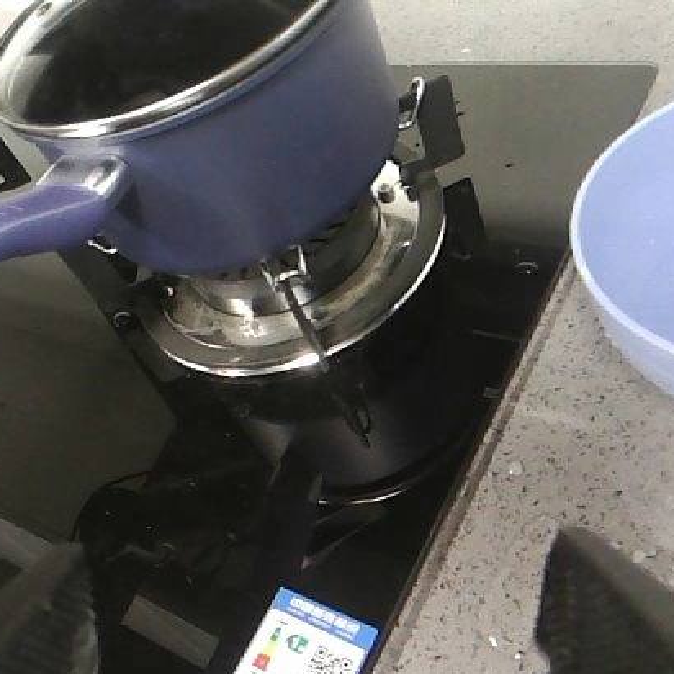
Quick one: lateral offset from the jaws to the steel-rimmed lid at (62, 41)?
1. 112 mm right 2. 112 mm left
2
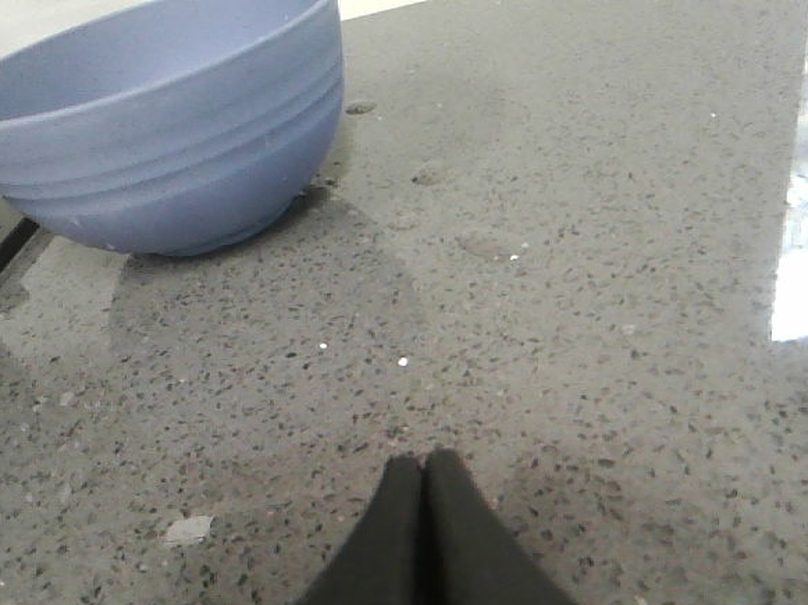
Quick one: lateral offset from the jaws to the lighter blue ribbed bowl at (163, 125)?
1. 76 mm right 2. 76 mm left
2
